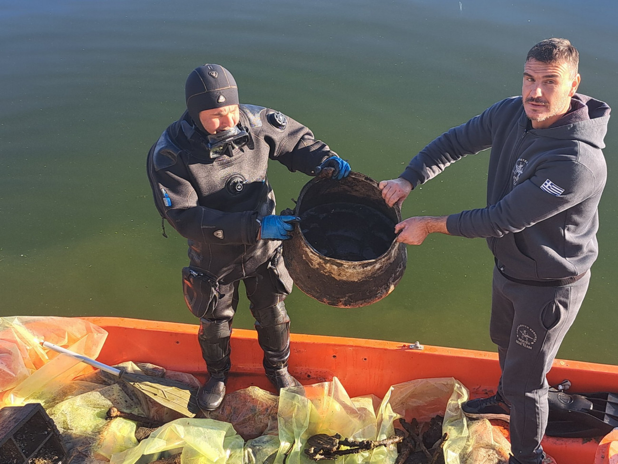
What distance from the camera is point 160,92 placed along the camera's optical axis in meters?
5.51

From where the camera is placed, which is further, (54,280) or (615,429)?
(54,280)

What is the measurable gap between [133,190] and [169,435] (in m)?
2.65

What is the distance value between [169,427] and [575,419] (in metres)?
1.87

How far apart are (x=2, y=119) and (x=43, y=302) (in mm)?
2473

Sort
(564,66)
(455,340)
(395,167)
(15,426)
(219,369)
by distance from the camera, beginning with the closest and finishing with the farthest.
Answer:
(564,66), (15,426), (219,369), (455,340), (395,167)

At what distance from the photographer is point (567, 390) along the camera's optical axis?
8.50 feet

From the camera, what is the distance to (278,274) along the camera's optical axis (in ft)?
7.94

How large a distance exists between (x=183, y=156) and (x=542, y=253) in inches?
55.1

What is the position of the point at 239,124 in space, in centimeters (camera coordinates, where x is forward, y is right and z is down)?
(218, -29, -44)

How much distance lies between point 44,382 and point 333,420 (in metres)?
1.45

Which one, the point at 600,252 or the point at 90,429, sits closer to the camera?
the point at 90,429

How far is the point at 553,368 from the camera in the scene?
257cm

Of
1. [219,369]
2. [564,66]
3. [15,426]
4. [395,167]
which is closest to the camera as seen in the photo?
[564,66]

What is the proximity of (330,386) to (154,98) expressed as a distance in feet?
13.0

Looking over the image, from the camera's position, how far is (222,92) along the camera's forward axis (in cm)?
203

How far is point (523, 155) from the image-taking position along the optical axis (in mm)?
1866

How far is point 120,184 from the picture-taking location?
14.8 feet

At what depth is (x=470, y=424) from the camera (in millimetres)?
2426

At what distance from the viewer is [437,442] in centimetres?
243

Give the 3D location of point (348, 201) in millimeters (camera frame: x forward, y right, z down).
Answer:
(2377, 177, -140)

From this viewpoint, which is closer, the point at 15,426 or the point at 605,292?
the point at 15,426

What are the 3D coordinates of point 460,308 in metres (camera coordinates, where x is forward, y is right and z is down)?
(3.62, 1.04, 0.52)
